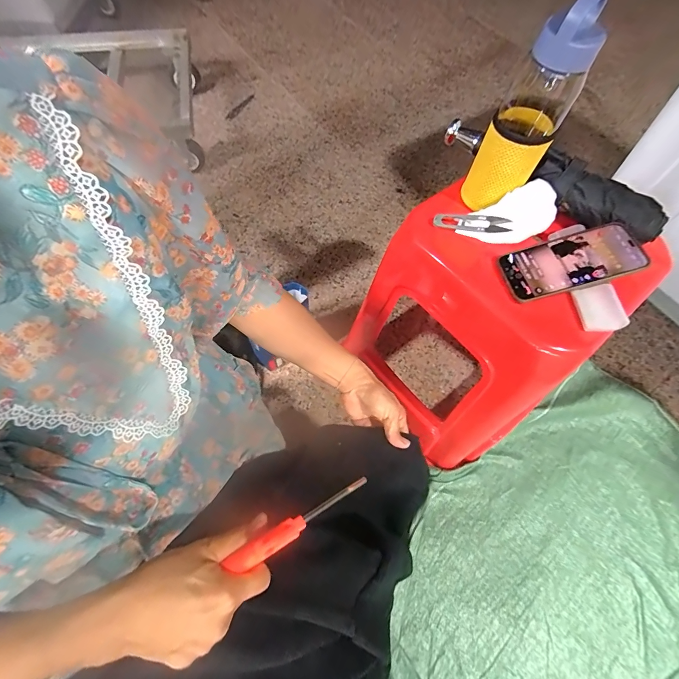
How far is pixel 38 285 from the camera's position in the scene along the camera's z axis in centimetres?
16.9

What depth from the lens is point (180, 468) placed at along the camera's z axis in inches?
14.22

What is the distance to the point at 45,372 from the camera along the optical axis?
0.184 m

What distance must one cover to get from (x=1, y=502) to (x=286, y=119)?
1.452 meters

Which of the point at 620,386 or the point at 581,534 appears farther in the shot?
the point at 620,386

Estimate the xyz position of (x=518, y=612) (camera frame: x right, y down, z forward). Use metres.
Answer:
(0.347, 0.530, 0.678)

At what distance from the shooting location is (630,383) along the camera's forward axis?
904 mm

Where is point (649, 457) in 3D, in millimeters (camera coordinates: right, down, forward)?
(723, 275, 814)

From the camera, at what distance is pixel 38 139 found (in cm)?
15.5

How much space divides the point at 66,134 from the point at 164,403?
0.172m

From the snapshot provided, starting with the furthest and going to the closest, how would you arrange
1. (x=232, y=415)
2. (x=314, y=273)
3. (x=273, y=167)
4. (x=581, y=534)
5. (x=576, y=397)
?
(x=273, y=167) > (x=314, y=273) > (x=576, y=397) > (x=581, y=534) > (x=232, y=415)

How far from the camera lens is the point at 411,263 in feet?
1.715

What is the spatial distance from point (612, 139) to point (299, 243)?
50.07 inches

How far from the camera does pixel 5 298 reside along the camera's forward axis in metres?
0.159

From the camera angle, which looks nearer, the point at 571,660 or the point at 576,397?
the point at 571,660

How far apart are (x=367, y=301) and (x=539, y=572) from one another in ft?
2.143

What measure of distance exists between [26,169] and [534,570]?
0.949 m

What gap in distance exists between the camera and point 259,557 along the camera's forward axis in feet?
0.979

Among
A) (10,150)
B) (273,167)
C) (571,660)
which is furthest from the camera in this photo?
(273,167)

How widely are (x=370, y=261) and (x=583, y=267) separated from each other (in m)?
0.686

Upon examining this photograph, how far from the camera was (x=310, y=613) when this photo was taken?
346mm

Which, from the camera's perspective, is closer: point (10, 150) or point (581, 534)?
point (10, 150)

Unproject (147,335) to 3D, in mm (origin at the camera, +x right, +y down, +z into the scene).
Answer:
(-126, -3, 230)
